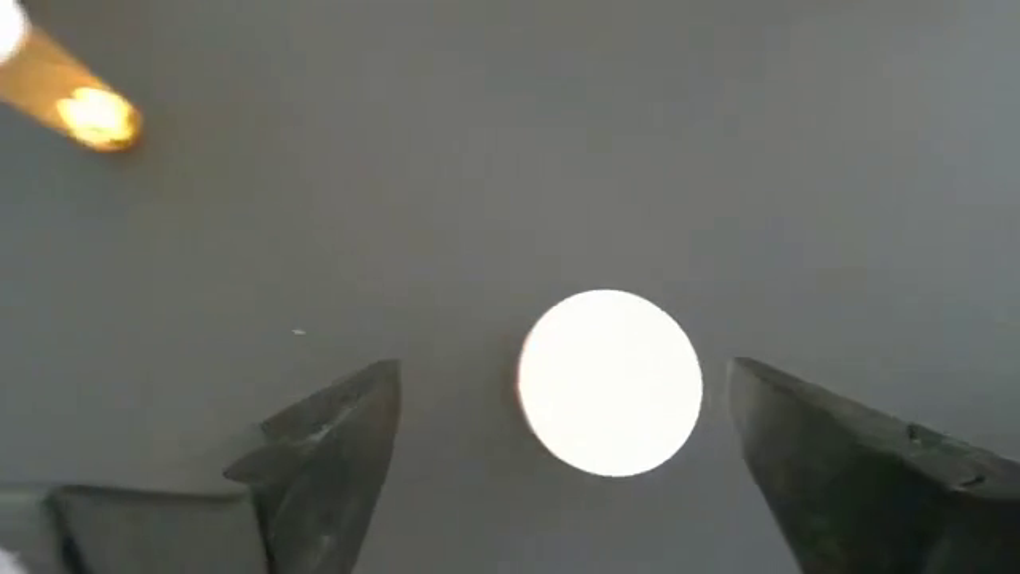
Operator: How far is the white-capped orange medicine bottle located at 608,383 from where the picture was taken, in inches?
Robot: About 5.2 inches
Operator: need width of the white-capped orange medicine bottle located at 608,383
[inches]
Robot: About 1.9 inches
